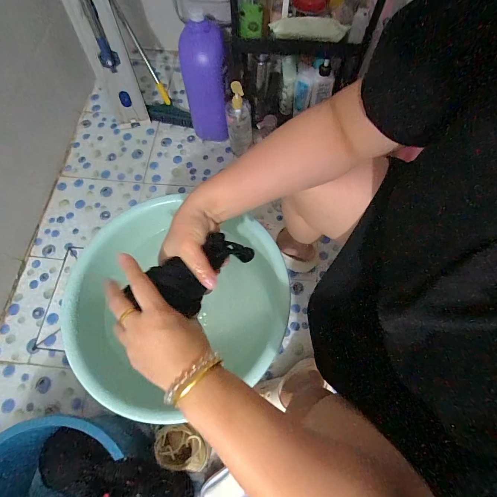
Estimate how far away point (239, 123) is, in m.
0.822
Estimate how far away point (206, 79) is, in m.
0.799
